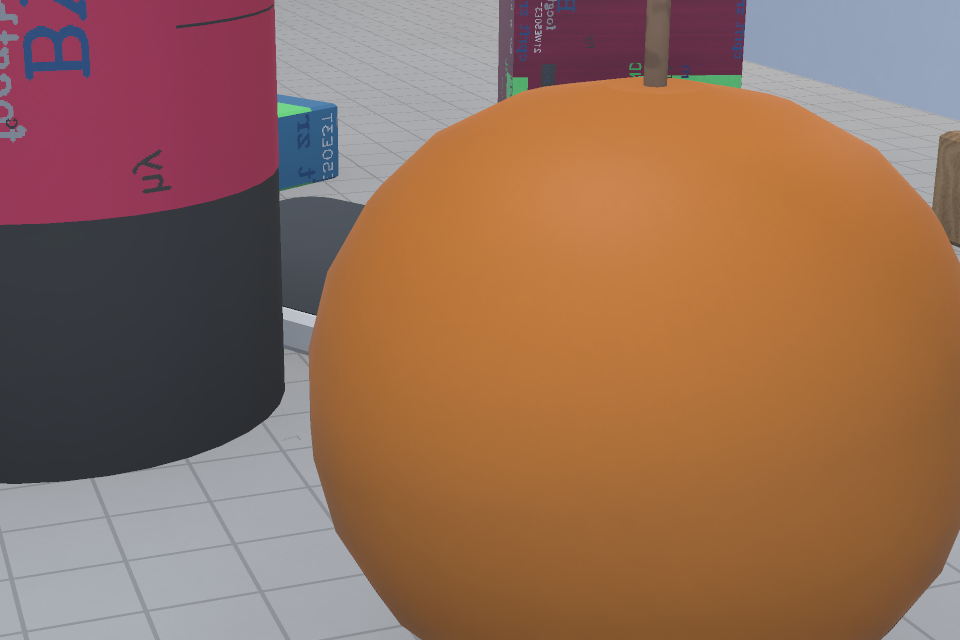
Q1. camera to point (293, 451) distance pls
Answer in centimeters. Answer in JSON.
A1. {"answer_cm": 24.9}

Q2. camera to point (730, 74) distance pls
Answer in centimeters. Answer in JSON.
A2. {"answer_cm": 46.7}

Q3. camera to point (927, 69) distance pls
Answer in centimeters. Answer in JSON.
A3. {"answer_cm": 440.5}

